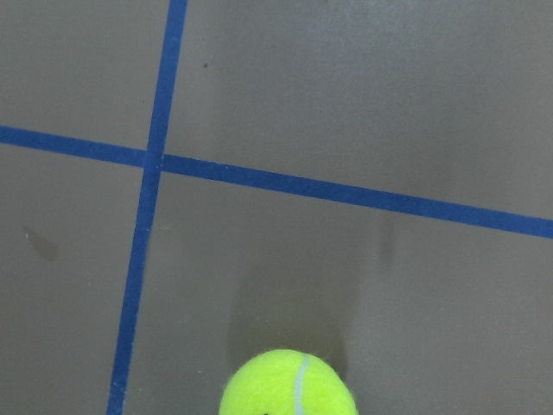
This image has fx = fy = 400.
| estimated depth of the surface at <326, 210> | 22.5 cm |
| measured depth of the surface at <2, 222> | 23.8 cm |
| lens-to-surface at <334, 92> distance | 22.0 cm |
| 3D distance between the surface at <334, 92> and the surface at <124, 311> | 17.6 cm |
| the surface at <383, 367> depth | 23.0 cm |
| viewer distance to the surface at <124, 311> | 23.6 cm |
